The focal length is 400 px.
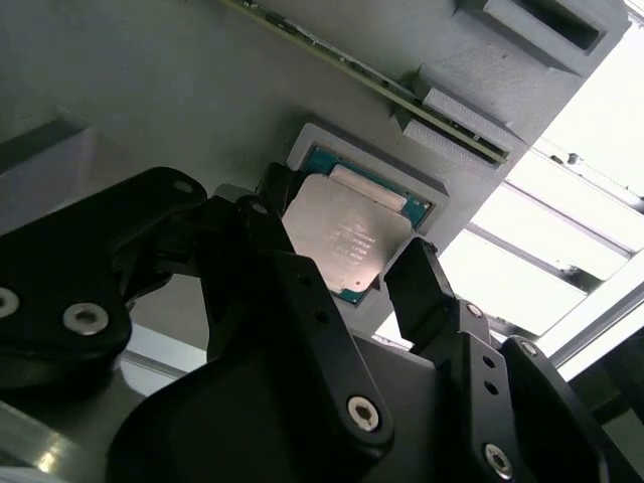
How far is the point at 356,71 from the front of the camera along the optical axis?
0.11m

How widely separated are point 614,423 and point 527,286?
1768mm

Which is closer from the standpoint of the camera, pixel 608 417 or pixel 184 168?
pixel 184 168

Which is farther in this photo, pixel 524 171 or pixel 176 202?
pixel 524 171

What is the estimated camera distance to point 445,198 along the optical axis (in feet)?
0.46

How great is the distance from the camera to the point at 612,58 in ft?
0.42

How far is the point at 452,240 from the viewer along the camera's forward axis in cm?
16.1

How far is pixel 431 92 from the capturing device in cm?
11.1

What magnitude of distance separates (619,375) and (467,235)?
1344 mm

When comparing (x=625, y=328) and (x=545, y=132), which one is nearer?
(x=545, y=132)

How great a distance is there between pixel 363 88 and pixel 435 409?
0.10 m

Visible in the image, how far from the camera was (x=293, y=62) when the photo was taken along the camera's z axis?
0.13m

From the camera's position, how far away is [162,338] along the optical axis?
208 mm

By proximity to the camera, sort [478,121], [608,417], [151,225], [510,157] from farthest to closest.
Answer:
[608,417] > [510,157] > [478,121] > [151,225]

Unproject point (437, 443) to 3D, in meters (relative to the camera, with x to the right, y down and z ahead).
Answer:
(0.021, 0.037, 0.072)

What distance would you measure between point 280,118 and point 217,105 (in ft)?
0.07

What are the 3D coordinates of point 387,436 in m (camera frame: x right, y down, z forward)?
(0.010, 0.030, 0.061)

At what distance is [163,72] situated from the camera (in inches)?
5.26

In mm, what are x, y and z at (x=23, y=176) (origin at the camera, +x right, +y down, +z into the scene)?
(-90, -19, 119)

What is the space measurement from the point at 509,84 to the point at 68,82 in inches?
5.87

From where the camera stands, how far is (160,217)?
88 mm

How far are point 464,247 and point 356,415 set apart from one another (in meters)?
0.12

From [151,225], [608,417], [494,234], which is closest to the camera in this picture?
[151,225]
